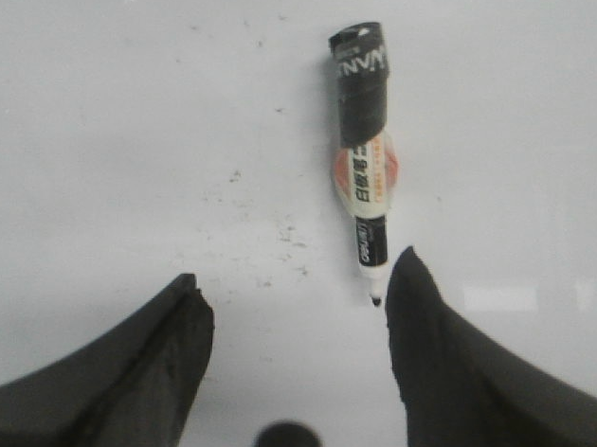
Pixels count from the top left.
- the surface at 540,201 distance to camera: 22.5 cm
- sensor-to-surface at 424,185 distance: 22.6 cm
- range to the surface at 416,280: 10.7 cm
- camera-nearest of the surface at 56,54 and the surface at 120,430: the surface at 120,430
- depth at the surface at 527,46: 19.0 cm
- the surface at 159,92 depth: 21.2 cm
